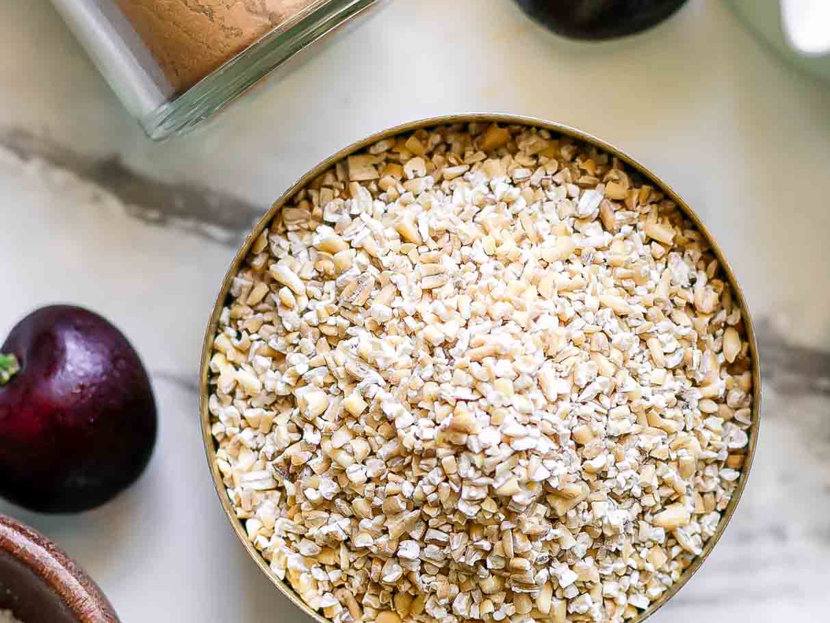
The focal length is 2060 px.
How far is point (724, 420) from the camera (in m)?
0.291
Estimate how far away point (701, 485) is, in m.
0.290
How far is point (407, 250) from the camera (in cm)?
28.6
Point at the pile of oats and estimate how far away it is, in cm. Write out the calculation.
Position in the image: (482, 396)
Opposite edges: (209, 408), (749, 378)
Span in the image = √((749 - 209)² + (408 - 378)²) = 541 px
True span ≈ 7.5 cm
Depth = focal length × true span / span in the image = 2060 × 7.5 / 541 = 28.6 cm
